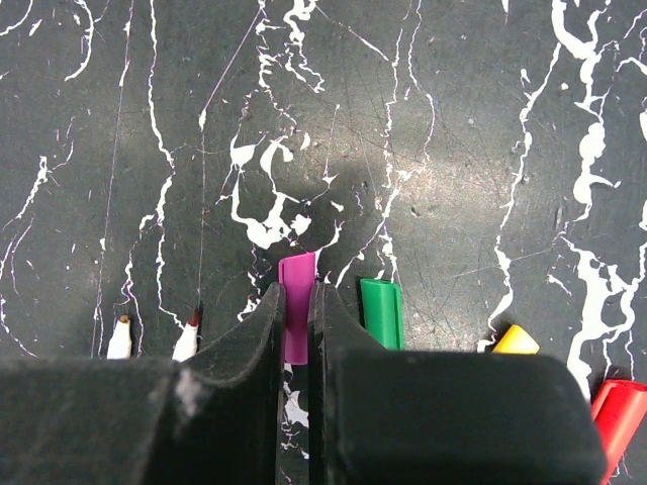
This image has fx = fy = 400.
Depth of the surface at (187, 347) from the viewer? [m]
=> About 0.154 m from the camera.
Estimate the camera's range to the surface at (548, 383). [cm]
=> 3.3 cm.
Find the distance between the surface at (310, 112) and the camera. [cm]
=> Around 14.5 cm.
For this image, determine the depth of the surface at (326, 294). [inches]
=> It's about 4.9 in away.
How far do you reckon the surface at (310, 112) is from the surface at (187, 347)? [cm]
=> ~10.1 cm
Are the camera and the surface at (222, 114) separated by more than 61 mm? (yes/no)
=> yes
